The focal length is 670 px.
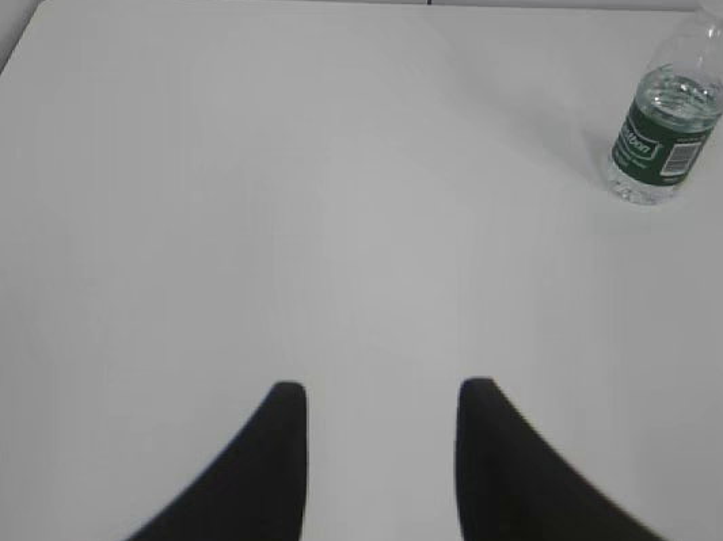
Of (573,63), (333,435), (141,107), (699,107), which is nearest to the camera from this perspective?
(333,435)

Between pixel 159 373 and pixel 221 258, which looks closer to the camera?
pixel 159 373

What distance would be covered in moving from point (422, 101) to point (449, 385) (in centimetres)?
28.4

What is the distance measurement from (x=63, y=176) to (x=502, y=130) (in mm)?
356

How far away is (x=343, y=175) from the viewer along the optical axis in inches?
20.58

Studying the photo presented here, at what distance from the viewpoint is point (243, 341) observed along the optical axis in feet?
1.389

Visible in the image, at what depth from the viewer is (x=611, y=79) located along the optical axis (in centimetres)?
62.6

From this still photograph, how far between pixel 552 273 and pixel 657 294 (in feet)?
0.235

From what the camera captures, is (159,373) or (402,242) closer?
(159,373)

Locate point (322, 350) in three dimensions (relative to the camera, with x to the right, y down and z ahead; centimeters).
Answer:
(-2.5, 5.0, 42.2)

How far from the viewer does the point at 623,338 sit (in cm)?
44.0

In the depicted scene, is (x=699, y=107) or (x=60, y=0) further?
(x=60, y=0)

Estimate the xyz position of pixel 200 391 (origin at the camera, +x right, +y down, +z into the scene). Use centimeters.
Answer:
(-9.5, 7.1, 40.0)

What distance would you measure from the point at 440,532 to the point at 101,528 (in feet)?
0.568

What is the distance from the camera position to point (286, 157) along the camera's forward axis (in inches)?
20.97

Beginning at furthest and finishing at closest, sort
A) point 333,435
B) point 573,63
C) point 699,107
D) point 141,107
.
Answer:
point 573,63 > point 141,107 > point 699,107 > point 333,435

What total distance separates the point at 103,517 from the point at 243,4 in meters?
0.508

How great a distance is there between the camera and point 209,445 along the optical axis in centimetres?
38.0

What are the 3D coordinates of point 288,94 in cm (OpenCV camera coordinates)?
(-6.5, -15.6, 58.3)

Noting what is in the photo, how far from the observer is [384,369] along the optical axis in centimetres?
41.6

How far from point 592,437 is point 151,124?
1.332ft

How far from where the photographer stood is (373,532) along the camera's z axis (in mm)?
356

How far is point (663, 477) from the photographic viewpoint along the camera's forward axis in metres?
0.382
